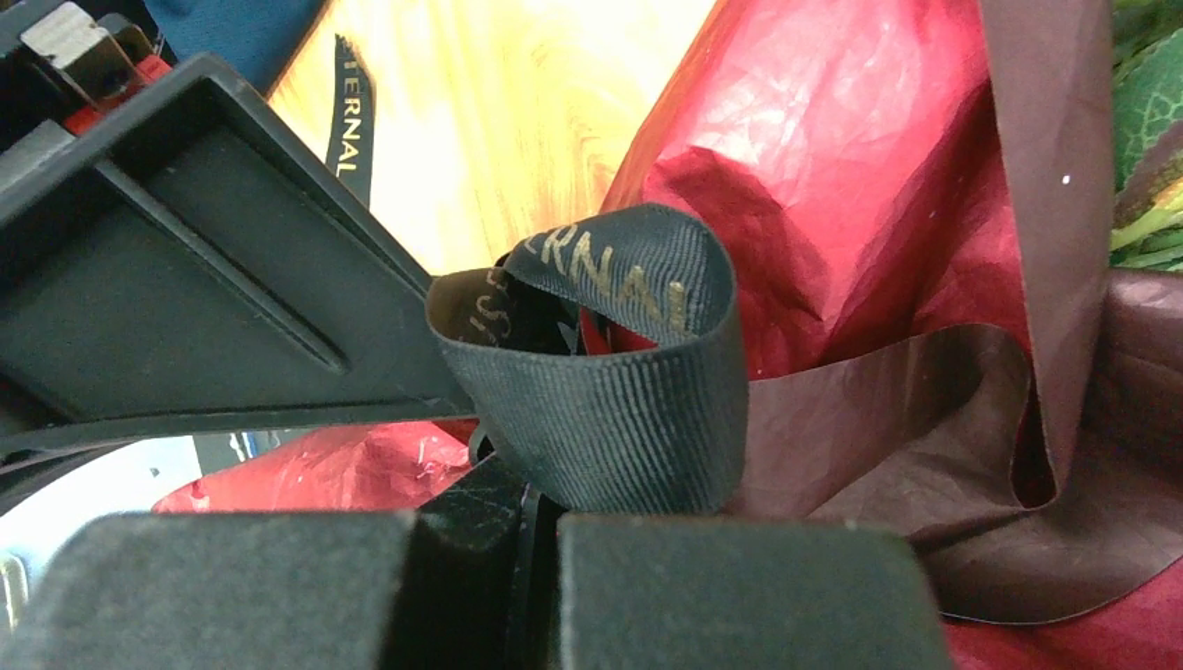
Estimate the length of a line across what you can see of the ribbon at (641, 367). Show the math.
Physical size ≈ 3.5 cm
Edges: (476, 409), (741, 342)
Size in the image = √((741 - 476)² + (409 - 342)²) = 273 px
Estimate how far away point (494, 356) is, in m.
0.071
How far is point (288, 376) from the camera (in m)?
0.106
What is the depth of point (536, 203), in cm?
22.4
